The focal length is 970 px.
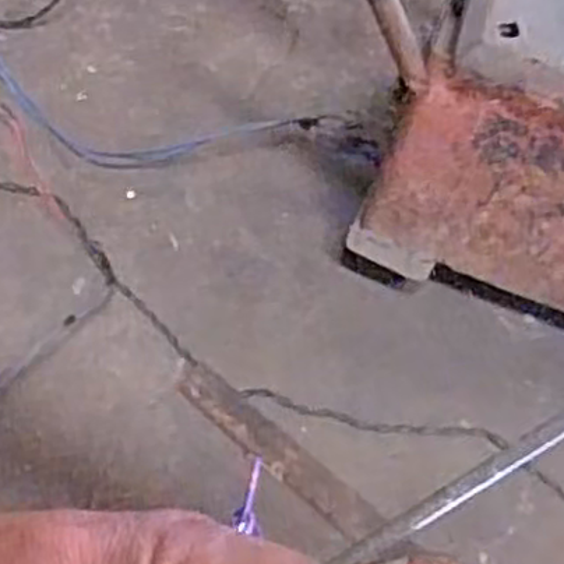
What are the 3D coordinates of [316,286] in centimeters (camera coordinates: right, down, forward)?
(5.0, 0.5, 145.0)

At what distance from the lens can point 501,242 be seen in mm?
1229

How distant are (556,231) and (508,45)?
0.319 meters

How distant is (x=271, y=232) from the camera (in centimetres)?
147.0

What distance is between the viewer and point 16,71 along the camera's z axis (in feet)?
5.026

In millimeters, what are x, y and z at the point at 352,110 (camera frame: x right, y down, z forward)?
(109, -267, 1492)

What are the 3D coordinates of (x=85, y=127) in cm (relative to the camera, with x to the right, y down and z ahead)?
(-30.8, -24.3, 149.8)

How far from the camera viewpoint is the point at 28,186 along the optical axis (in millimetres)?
1462

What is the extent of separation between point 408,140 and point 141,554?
0.908 metres

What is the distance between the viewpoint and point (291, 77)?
1572 millimetres

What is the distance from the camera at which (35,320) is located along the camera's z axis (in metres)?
1.400

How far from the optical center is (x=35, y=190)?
57.56 inches

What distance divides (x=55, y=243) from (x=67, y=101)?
0.244 metres

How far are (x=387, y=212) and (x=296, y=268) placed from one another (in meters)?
0.236

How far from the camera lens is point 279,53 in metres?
1.591

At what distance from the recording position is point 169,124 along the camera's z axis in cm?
150.6
